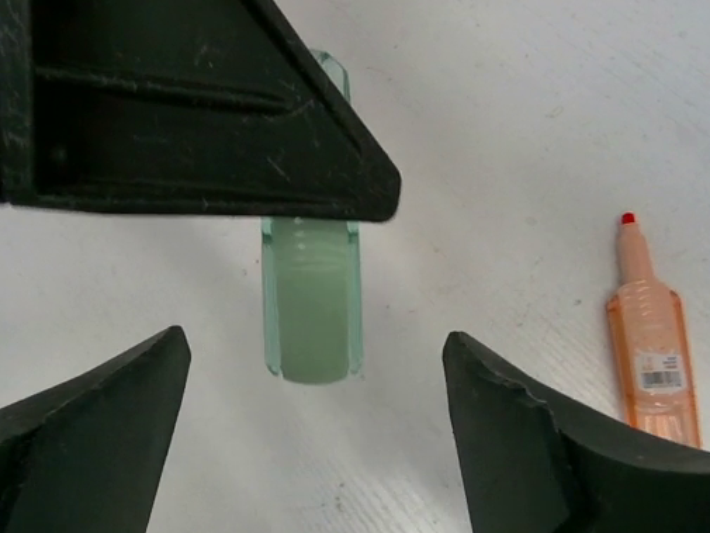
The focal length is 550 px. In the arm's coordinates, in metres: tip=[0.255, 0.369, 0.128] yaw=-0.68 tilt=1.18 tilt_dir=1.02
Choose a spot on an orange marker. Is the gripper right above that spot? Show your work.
Orange marker: at (644, 311)
Spot straight below the gripper: (314, 345)
Offset right in the picture ≈ 0.103 m
Offset up in the picture ≈ 0.024 m
Picture right, in the arm's axes = (cos(yaw), sin(yaw)) = (cos(-0.68), sin(-0.68)) = (0.778, -0.629)
Picture up, in the arm's axes = (-sin(yaw), cos(yaw)) = (0.629, 0.778)
Move = offset right × picture right + offset up × picture up = 0.103 × (0.778, -0.629) + 0.024 × (0.629, 0.778) = (0.095, -0.046) m
Target = tip + move = (0.255, 0.369) + (0.095, -0.046) = (0.350, 0.323) m
Distance to move = √(0.095² + (-0.046)²) = 0.106 m
Lined up (within 0.02 m)? 0.106 ≥ 0.02, so no
